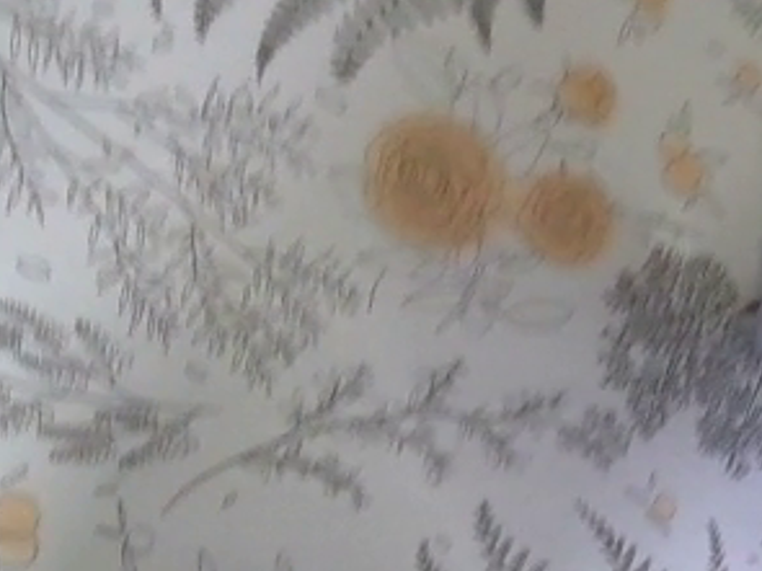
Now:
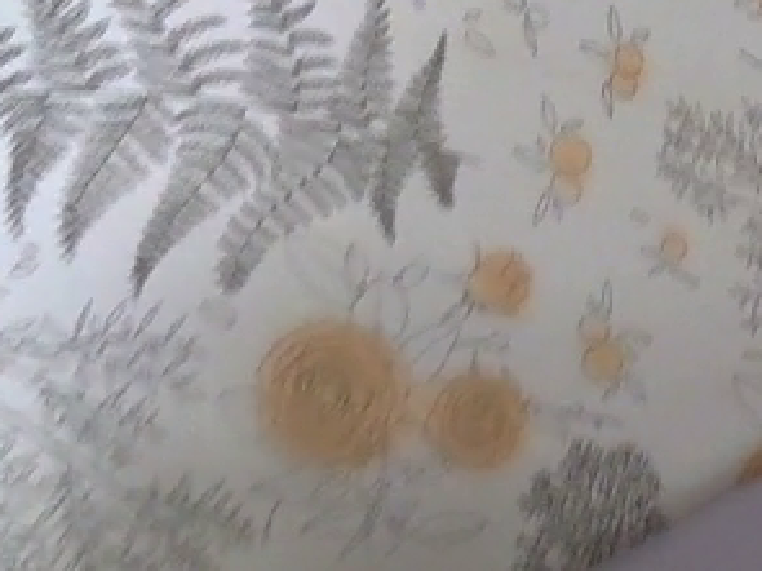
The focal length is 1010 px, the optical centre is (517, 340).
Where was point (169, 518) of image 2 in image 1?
[283, 277]
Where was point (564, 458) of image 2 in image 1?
[646, 261]
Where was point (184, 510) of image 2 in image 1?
[297, 272]
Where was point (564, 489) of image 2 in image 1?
[646, 289]
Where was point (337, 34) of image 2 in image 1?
out of view
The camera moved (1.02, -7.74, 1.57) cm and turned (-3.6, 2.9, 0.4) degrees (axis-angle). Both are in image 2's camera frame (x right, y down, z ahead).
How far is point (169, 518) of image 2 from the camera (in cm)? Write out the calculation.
Match in image 1: (283, 277)
Lens distortion: small
Without the rotation = (283, 277) rotated by (3.6, -2.9, -0.4) degrees = (226, 214)
Parallax in y = 214 - 518 = -304 px
Pixels from centre = 214 - 340 = -126 px
Depth = (focal length × move down - pixels from centre × move ahead) / parallax = (1010 × (-7.74) - (-126) × 1.57) / (-304) = (-7817.4 - (-197.82)) / (-304) = -7619.58 / (-304) = 25.1 cm
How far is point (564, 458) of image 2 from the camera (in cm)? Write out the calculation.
Match in image 1: (646, 261)
Lens distortion: small
Without the rotation = (646, 261) rotated by (3.6, -2.9, -0.4) degrees = (594, 197)
Parallax in y = 197 - 458 = -261 px
Pixels from centre = 197 - 340 = -143 px
Depth = (focal length × move down - pixels from centre × move ahead) / parallax = (1010 × (-7.74) - (-143) × 1.57) / (-261) = (-7817.4 - (-224.51)) / (-261) = -7592.89 / (-261) = 29.1 cm
